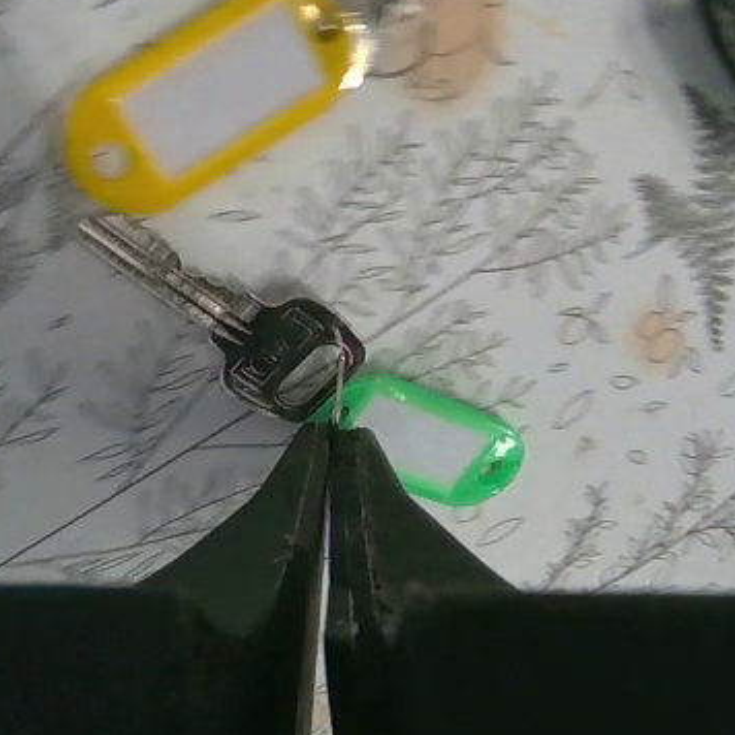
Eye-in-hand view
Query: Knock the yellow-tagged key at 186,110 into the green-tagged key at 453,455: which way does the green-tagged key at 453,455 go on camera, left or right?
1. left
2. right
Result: 2
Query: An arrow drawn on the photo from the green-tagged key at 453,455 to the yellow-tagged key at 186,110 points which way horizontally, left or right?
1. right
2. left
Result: 2
